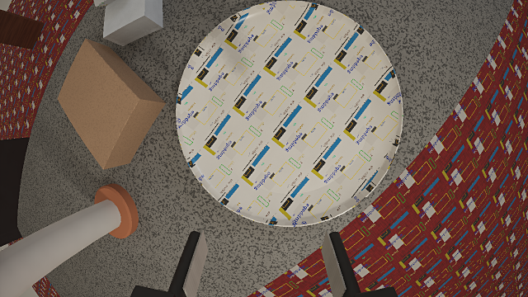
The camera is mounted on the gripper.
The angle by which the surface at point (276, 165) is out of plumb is 90 deg.
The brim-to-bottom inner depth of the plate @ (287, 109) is 21 millimetres.
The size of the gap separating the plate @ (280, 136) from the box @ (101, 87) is 31 millimetres.
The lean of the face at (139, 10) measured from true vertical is 90 deg.
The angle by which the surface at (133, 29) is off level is 90 deg.
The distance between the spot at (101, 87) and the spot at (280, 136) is 234 millimetres.
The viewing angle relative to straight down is 10 deg.
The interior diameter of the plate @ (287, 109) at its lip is 254 millimetres.
